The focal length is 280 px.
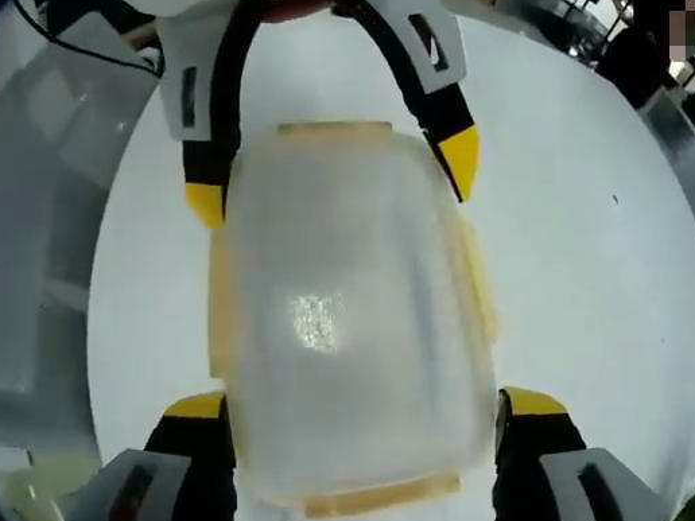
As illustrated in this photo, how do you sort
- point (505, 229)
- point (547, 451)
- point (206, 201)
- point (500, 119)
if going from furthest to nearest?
point (500, 119), point (505, 229), point (206, 201), point (547, 451)

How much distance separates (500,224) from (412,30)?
0.180 meters

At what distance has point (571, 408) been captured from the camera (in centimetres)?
15.9

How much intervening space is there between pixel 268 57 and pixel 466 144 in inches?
12.06

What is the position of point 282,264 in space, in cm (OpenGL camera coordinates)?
(-3.9, -0.2, -16.9)

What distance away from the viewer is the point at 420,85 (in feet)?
0.309

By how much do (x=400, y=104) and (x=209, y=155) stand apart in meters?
0.217

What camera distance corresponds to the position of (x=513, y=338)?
0.589ft

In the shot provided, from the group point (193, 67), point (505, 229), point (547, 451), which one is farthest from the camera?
point (505, 229)

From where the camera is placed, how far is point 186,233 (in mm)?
192

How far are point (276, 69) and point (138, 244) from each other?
0.240 metres

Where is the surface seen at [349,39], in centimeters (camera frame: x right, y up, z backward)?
(-0.1, 30.6, -30.9)

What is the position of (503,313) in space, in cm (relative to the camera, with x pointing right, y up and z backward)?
(11.4, -3.9, -18.6)

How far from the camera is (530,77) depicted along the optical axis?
33.5cm

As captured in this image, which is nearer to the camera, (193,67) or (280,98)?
(193,67)

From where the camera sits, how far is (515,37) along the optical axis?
1.372 ft

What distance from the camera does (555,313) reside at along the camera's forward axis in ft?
0.618

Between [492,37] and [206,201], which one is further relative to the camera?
[492,37]

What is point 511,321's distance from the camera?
0.604 feet

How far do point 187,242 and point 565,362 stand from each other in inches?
12.32

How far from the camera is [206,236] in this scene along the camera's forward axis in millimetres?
192

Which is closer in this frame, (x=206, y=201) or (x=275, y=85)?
(x=206, y=201)

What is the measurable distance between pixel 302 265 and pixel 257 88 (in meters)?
0.218
